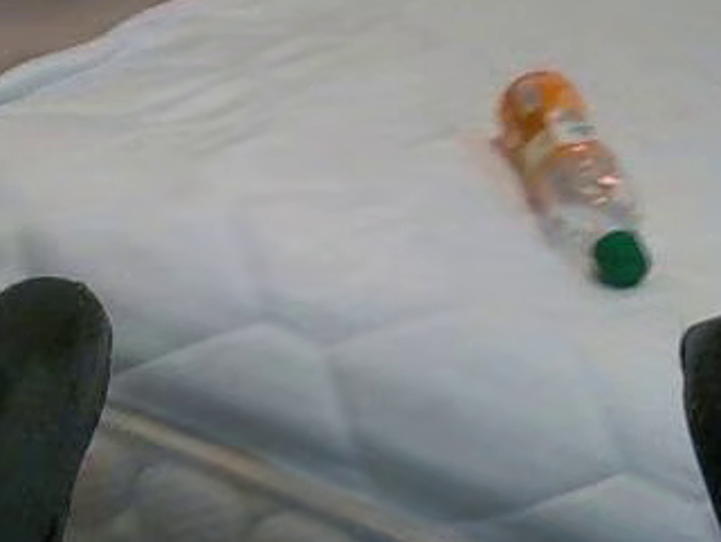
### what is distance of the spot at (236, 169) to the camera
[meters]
It's about 0.557 meters away.

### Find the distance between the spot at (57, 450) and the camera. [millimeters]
Maybe 84 millimeters.

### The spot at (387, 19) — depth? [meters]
Maybe 0.857 meters.

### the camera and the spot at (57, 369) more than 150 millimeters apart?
no

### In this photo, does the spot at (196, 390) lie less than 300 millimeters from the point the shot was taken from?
no

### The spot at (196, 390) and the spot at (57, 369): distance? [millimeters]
Looks like 385 millimeters.

